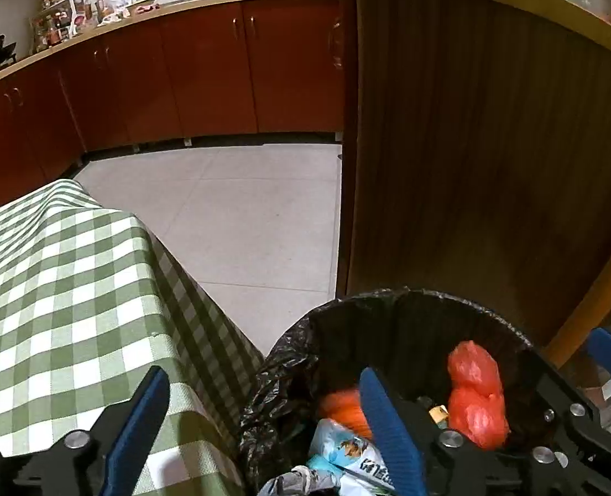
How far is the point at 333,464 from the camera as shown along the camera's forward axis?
0.215 metres

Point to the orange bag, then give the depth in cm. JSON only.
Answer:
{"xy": [340, 407], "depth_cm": 24.2}

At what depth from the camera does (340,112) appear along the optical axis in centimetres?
148.7

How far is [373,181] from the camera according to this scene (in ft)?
1.547

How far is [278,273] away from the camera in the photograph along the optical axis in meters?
1.008

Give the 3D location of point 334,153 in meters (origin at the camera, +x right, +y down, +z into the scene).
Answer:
(0.139, -0.444, 1.553)

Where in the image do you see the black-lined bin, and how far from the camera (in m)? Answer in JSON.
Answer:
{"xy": [410, 316], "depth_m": 0.259}

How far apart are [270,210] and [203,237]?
26.1cm

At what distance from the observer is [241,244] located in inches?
43.44

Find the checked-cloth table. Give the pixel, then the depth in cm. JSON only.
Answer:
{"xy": [6, 305], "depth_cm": 15.8}

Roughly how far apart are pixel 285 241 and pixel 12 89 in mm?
1458

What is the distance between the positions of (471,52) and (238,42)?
1.236m

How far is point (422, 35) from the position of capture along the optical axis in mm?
324

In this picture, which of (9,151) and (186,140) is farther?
(186,140)

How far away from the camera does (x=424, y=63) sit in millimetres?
347

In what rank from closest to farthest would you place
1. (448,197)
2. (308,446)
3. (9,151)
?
(308,446) < (448,197) < (9,151)

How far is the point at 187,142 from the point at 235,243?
84.6 centimetres

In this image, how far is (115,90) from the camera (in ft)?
4.586

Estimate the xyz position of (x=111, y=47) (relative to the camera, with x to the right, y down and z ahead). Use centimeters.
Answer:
(-88.0, -100.6, 123.4)

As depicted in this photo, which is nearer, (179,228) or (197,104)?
(179,228)
